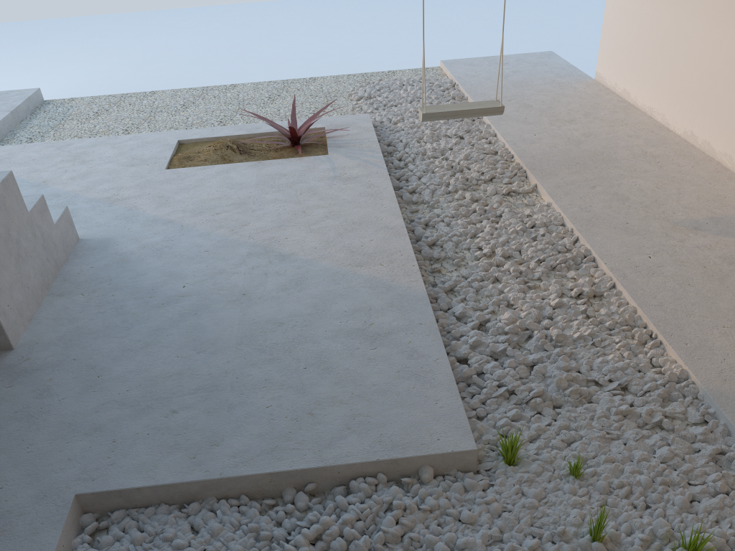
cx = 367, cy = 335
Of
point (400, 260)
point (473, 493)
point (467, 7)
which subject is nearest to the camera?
point (473, 493)

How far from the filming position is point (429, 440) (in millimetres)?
1942

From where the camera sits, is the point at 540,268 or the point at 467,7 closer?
the point at 540,268

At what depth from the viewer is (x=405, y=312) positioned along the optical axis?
2.51 m

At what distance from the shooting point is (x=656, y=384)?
7.22 ft

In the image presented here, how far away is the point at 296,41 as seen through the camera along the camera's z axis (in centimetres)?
1037

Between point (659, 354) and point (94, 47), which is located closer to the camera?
point (659, 354)

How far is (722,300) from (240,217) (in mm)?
2279

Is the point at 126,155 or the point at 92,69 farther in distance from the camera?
the point at 92,69

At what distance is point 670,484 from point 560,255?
1368mm

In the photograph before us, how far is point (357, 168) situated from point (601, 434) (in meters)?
2.33

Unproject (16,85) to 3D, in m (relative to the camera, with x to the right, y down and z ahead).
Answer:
(-5.03, -3.57, 9.07)

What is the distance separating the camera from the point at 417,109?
488 cm

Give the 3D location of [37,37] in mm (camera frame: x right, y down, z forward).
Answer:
(-6275, -5667, 12058)

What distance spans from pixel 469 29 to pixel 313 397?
9.95m

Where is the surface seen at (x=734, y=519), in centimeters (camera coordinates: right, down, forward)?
(101, 51, 174)

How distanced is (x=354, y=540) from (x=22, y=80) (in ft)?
32.9

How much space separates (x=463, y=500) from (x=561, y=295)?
4.09ft

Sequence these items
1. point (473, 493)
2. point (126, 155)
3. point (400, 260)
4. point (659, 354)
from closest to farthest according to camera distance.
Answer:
point (473, 493)
point (659, 354)
point (400, 260)
point (126, 155)

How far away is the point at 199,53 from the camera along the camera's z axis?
1009cm

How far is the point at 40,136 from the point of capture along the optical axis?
4989mm

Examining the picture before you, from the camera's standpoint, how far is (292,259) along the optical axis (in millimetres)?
2916

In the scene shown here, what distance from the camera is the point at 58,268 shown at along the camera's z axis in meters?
2.93
